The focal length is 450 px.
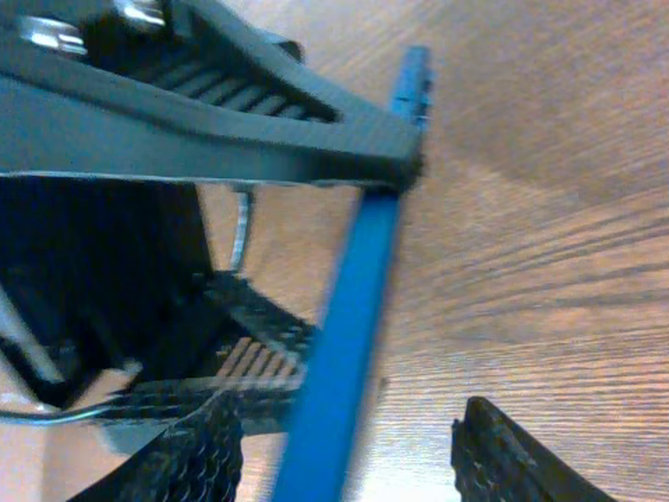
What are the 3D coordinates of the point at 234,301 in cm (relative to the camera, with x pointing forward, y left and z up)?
(16.6, 3.6, -1.8)

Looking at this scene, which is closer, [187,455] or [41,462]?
[187,455]

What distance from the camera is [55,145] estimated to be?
0.073 meters

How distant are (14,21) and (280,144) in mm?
49

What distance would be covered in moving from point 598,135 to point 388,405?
151 mm

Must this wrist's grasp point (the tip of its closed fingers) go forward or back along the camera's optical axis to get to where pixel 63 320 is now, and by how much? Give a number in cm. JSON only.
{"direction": "forward", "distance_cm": 2.4}

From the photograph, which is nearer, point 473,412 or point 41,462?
point 473,412

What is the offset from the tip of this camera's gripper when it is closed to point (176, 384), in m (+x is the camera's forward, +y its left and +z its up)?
(0.047, 0.052, -0.007)

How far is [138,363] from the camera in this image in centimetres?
15.1

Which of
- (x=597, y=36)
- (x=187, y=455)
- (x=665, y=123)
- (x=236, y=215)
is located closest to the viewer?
(x=187, y=455)

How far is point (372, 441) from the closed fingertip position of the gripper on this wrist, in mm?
145

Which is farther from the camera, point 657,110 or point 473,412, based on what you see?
point 657,110

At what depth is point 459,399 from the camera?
0.637 ft

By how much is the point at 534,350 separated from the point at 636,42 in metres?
0.123

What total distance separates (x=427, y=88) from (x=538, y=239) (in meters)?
0.092

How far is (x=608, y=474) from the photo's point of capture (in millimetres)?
148

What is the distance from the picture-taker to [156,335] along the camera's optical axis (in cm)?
15.7

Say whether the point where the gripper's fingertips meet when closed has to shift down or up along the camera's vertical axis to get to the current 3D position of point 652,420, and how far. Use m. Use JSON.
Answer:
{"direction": "down", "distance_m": 0.020}

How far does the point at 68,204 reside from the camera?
11.4cm

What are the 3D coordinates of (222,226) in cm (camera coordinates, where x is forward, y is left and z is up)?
(37.7, 9.2, 2.0)

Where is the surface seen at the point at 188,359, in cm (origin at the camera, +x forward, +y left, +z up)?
(15.0, 4.7, -3.5)

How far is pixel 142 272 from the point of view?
0.146 meters

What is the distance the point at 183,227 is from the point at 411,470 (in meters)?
0.148

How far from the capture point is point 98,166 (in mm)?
75

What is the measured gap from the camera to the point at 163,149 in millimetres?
74

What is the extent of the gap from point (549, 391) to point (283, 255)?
188 millimetres

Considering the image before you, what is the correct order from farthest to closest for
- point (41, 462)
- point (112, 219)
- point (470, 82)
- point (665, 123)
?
point (41, 462)
point (470, 82)
point (665, 123)
point (112, 219)
